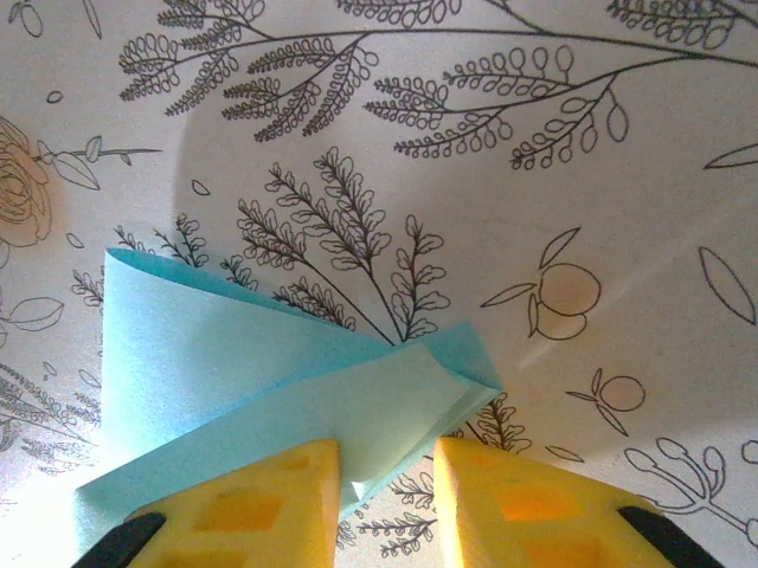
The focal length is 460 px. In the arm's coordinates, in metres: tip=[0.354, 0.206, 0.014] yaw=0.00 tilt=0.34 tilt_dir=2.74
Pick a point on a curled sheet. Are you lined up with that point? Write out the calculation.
Curled sheet: pixel (222, 378)
Going straight down, the gripper lands at: (388, 459)
Offset right in the image ≈ -0.037 m
Offset up in the image ≈ 0.013 m
Image right, in the arm's axes = (cos(yaw), sin(yaw)) = (cos(0.00), sin(0.00)) = (1.000, 0.000)
Image up, in the arm's axes = (-sin(yaw), cos(yaw)) = (0.000, 1.000)
Move = offset right × image right + offset up × image up = -0.037 × (1.000, 0.000) + 0.013 × (0.000, 1.000) = (-0.037, 0.013) m
Goal = tip + move = (0.354, 0.206) + (-0.037, 0.013) = (0.317, 0.219) m
Distance to move = √((-0.037)² + 0.013²) = 0.039 m
Lined up (within 0.02 m)? 0.039 ≥ 0.02, so no
